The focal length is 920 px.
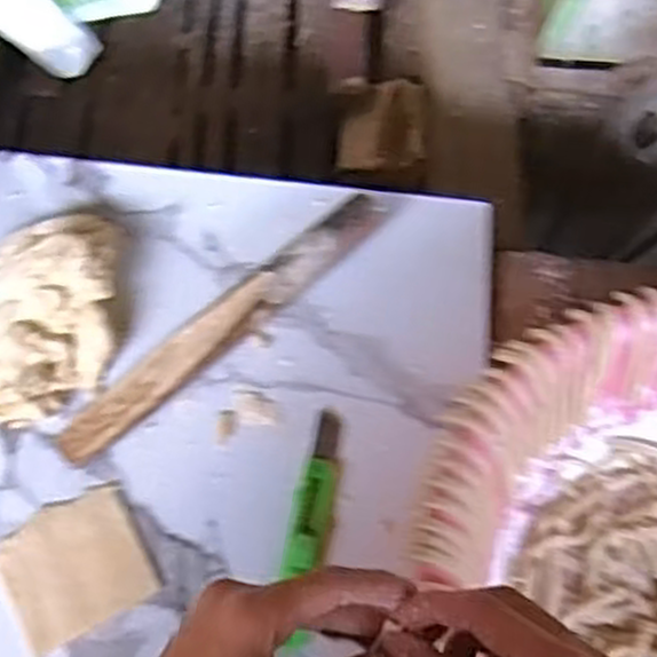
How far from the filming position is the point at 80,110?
4.041 feet

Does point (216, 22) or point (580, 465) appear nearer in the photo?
point (580, 465)

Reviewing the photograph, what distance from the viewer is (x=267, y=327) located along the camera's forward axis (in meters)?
0.714

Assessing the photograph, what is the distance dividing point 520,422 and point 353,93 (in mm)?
738

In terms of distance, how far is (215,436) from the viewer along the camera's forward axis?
2.238 feet

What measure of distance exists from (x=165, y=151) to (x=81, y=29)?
23.8 cm

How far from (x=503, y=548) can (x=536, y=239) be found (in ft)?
2.166

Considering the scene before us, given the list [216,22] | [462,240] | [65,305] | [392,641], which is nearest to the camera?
[392,641]

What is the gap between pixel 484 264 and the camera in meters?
0.754

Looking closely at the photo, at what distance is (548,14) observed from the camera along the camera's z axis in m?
1.015

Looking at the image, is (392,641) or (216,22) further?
(216,22)

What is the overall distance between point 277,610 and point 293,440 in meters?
0.286

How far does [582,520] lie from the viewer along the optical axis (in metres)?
0.680

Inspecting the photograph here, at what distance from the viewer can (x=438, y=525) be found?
0.568 metres

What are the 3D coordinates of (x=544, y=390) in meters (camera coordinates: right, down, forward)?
(0.138, 0.040, 0.619)

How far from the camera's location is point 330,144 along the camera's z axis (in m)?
1.245

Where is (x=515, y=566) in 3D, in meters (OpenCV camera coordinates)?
(0.128, 0.165, 0.667)

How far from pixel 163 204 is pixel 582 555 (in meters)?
0.419

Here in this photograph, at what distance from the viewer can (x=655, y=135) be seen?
1042 millimetres

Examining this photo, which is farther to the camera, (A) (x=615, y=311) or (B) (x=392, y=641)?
(A) (x=615, y=311)

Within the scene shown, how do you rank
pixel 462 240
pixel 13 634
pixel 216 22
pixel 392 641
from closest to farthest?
pixel 392 641, pixel 13 634, pixel 462 240, pixel 216 22

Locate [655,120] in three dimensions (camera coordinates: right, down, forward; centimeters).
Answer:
(34.9, -22.6, 102.8)

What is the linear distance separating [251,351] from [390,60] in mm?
797
